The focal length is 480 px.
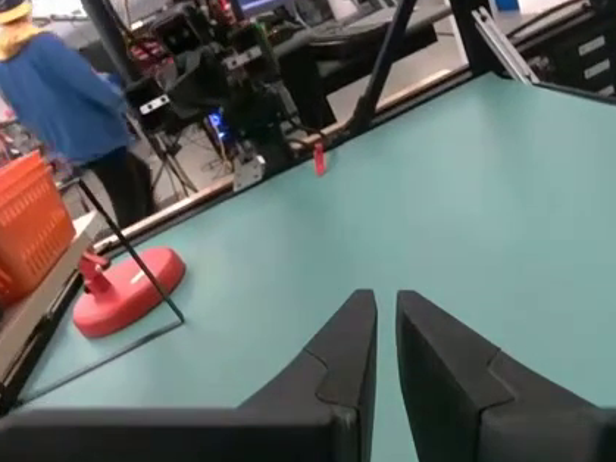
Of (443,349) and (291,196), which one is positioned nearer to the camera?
(443,349)

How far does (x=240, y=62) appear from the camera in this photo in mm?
651

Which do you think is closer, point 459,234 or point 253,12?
point 459,234

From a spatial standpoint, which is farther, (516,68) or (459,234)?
(516,68)

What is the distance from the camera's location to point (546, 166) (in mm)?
453

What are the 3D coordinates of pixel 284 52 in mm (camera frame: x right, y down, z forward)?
(-56, -441, 1177)

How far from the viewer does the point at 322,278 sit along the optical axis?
0.475 m

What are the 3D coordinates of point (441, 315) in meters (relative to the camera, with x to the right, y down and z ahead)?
(0.025, 0.016, 0.088)

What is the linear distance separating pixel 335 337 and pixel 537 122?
0.551m

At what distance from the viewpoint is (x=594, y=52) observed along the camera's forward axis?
0.777 metres

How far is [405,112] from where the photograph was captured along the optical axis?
76.7 centimetres

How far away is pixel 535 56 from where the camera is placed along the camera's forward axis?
774 millimetres

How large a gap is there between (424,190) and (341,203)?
11.3cm

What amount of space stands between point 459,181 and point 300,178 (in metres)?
0.295

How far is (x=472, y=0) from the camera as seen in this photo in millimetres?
717

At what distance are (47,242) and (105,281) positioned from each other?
0.276 m

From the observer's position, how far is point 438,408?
0.233 feet

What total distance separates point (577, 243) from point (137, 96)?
0.521 m

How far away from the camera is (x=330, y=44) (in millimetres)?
1193

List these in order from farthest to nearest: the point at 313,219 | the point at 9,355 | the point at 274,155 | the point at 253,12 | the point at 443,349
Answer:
the point at 253,12
the point at 274,155
the point at 313,219
the point at 9,355
the point at 443,349

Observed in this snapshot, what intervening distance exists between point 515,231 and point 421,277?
88 mm

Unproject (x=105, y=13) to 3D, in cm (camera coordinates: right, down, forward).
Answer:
(-40.4, -43.5, 97.4)

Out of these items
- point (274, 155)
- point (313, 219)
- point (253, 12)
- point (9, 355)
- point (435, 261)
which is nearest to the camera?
point (9, 355)
